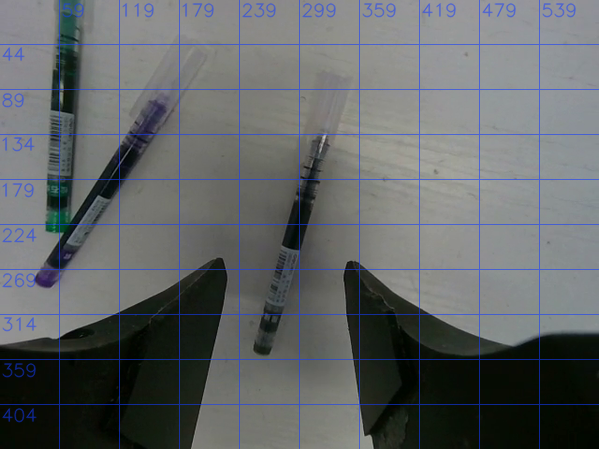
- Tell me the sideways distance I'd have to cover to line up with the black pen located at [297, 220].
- right by 5 mm
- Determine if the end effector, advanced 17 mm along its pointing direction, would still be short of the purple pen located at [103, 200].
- yes
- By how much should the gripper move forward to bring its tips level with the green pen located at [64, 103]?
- 71 mm
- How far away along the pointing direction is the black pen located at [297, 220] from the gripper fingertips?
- 33 mm
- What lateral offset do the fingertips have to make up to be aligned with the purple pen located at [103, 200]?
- left by 89 mm
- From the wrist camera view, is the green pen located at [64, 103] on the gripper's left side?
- yes
